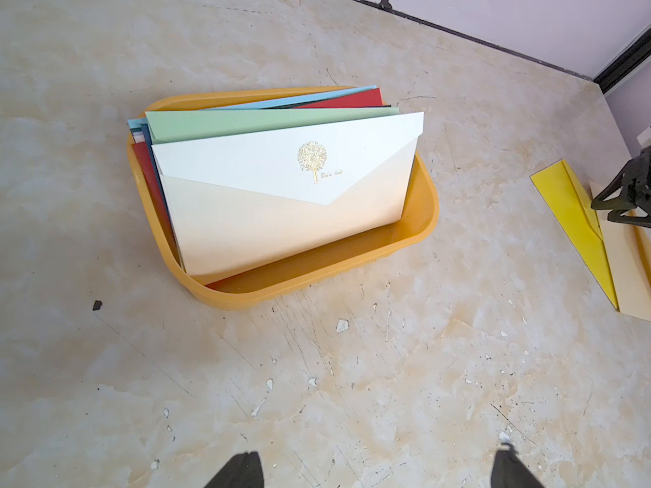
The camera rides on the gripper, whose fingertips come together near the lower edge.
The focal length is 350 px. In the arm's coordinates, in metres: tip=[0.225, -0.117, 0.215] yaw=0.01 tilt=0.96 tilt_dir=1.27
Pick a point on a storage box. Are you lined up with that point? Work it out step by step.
Storage box: pixel (314, 279)
Where the gripper would land if lowered straight down: (265, 454)
Gap right in the picture ≈ 0.015 m
Gap up in the picture ≈ 0.116 m
Picture right, in the arm's axes = (cos(yaw), sin(yaw)) = (cos(0.01), sin(0.01)) = (1.000, 0.010)
Picture up, in the arm's axes = (-sin(yaw), cos(yaw)) = (-0.010, 1.000)
Move = gap right · picture right + gap up · picture up = 0.015 · (1.000, 0.010) + 0.116 · (-0.010, 1.000) = (0.014, 0.116) m
New position = tip + move = (0.225, -0.117) + (0.014, 0.116) = (0.239, -0.001) m
Distance to move = √(0.014² + 0.116²) = 0.117 m
Lined up (within 0.02 m)? 0.117 ≥ 0.02, so no
